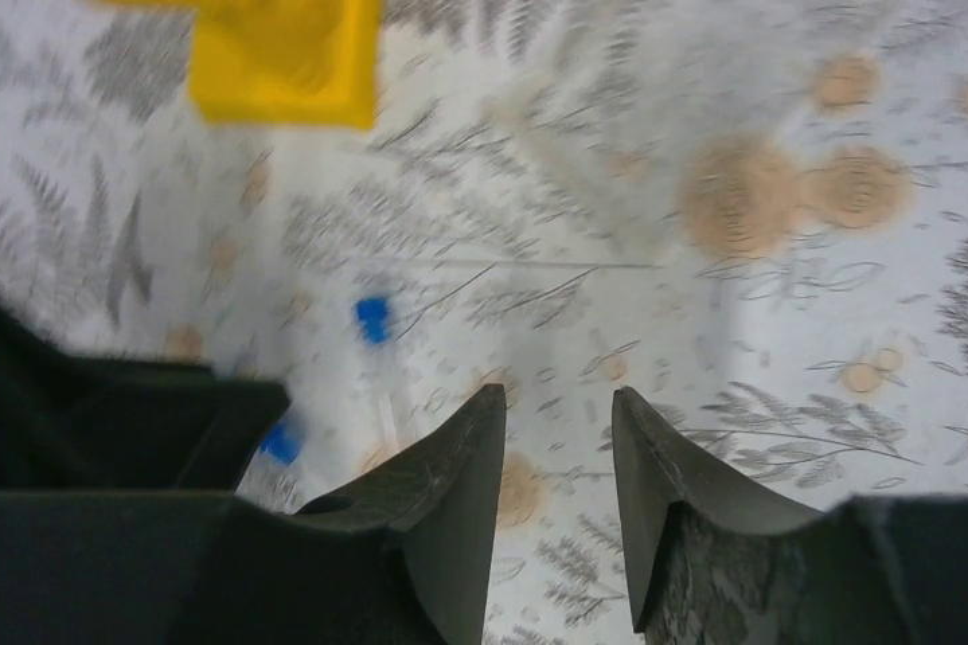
Looking at this photo, which direction (right or left) should the gripper shift to avoid the floral table cover at pixel [870, 341]?
=> left
From the camera's view, does the blue cap at pixel [371, 308] sit to the right or to the left of the floral table cover at pixel [870, 341]?
=> left
Would a 80 mm advance along the gripper axis leave the fingertips short of the level of the floral table cover at pixel [870, 341]? Write 1 for yes and 0 for no.
=> 0
